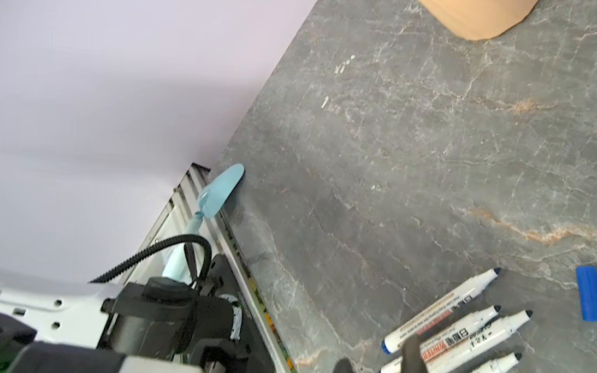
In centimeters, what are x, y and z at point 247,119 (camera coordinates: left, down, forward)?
(7.8, -10.7, 64.8)

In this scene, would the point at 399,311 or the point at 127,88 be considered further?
the point at 127,88

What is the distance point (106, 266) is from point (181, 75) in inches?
14.90

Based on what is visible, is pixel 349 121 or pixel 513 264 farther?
pixel 349 121

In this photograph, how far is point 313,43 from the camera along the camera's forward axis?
0.57m

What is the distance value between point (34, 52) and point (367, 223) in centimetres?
49.3

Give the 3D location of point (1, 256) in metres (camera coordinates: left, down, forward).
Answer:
(0.456, 0.102, 0.705)

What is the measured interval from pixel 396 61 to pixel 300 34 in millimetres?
230

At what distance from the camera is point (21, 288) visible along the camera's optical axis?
0.40 m

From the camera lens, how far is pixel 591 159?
0.806 feet

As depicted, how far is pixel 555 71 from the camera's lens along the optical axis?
0.28 meters

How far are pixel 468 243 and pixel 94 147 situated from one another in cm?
59.0

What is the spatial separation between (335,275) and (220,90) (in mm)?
396

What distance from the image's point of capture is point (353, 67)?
1.602ft

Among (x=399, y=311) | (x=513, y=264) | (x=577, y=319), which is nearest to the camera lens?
(x=577, y=319)

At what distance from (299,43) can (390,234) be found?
1.196 ft

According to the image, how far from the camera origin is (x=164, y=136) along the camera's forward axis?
68.3 centimetres

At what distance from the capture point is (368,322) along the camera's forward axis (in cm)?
36.0

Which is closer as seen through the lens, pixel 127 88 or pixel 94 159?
pixel 127 88

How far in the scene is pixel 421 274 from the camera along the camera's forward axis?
0.33 meters

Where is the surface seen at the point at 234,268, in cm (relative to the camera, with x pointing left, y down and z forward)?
(8.1, 10.5, 54.6)

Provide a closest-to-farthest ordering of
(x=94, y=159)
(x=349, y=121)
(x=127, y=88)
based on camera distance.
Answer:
(x=349, y=121) → (x=127, y=88) → (x=94, y=159)

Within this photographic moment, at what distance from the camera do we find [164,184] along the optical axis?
2.410 ft
